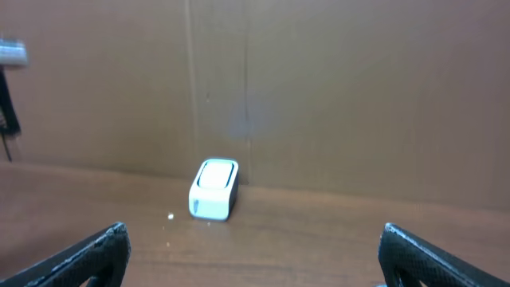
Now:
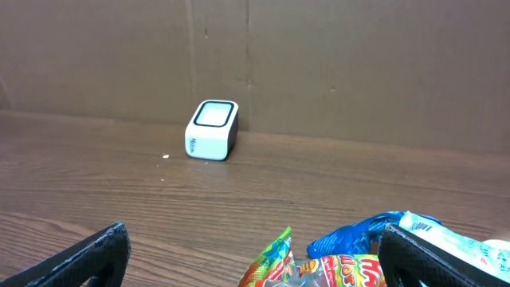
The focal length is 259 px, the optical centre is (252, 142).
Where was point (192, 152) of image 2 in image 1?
[195, 212]
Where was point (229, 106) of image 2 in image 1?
[230, 166]
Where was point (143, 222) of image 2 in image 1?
out of view
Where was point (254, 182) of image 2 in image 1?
[255, 246]
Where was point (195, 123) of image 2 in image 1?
[198, 184]
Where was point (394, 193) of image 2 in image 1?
hidden
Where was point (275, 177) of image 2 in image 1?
[274, 239]
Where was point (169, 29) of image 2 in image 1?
[174, 93]
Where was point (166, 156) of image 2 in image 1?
[171, 216]
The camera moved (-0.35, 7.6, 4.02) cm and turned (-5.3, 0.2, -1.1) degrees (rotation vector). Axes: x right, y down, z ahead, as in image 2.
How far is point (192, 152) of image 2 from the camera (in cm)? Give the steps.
In image 1: (195, 212)
Lens distortion: small
Corrected for the turn = (195, 212) rotated by (5.3, -0.2, 1.1) degrees = (194, 186)
Parallax in y = 186 − 152 = 34 px
Pixels from centre = 186 − 142 = 44 px
Depth = (focal length × move down − pixels from centre × move ahead) ÷ parallax = (259 × 7.6 − 44 × 4.02) ÷ 34 = (1968.4 − 176.88) ÷ 34 = 1791.52 ÷ 34 = 52.7 cm
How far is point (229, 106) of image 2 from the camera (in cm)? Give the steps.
In image 1: (230, 166)
Lens distortion: small
Corrected for the turn = (230, 166) rotated by (5.3, -0.2, 1.1) degrees = (229, 142)
Parallax in y = 142 − 106 = 36 px
Pixels from centre = 142 − 142 = 0 px
Depth = (focal length × move down − pixels from centre × move ahead) ÷ parallax = (259 × 7.6 − 0 × 4.02) ÷ 36 = (1968.4 − 0) ÷ 36 = 1968.4 ÷ 36 = 54.7 cm
